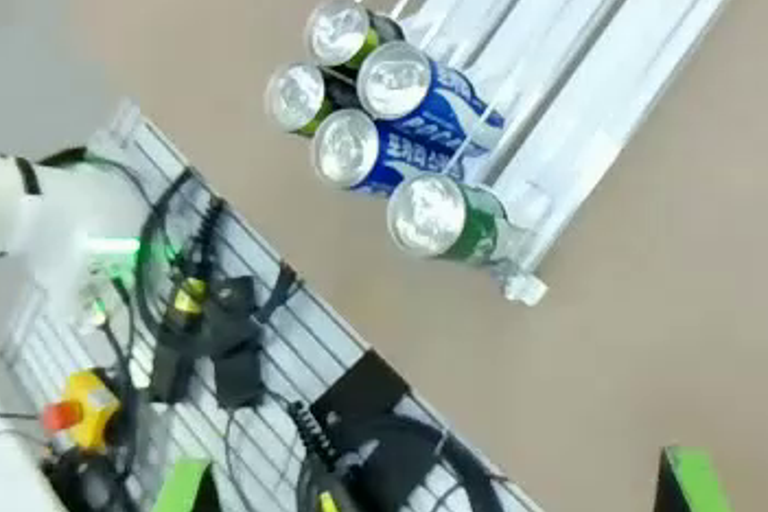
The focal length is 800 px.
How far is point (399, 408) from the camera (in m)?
0.789
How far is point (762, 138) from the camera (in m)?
0.531
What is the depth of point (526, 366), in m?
0.590
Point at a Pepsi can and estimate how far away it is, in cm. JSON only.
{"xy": [359, 156], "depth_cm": 50.0}
